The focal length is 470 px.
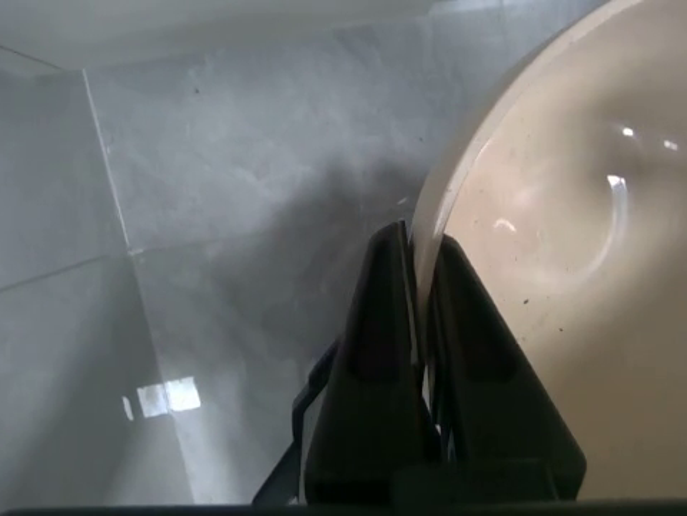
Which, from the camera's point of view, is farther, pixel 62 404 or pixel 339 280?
pixel 339 280

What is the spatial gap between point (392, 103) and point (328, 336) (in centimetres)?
33.9

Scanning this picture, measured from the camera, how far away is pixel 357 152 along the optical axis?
24.58 inches

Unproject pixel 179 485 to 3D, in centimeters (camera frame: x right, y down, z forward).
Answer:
(-25.0, 34.8, 72.7)

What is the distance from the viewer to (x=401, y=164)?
62.9cm

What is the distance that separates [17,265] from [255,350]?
1.059ft

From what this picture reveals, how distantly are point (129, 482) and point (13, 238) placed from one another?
338 mm

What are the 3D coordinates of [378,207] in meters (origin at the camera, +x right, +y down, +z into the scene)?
(0.049, -0.070, 0.642)

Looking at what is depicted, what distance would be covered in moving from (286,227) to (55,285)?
0.274 metres

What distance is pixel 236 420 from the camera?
731mm

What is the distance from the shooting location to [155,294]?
0.668m

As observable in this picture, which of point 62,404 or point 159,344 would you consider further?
point 159,344

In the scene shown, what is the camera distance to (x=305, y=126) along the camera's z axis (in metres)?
0.618

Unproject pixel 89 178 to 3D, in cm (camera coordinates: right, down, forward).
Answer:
(-30.9, -9.7, 59.3)

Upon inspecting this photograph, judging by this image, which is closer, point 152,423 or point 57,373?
point 57,373

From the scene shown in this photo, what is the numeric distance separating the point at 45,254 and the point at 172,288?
18.5 centimetres

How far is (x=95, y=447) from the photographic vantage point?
54.9 centimetres

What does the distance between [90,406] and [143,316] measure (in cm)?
15.5

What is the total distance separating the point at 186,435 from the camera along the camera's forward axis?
0.733 meters

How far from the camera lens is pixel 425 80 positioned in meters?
0.603

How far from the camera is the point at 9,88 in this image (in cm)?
46.8
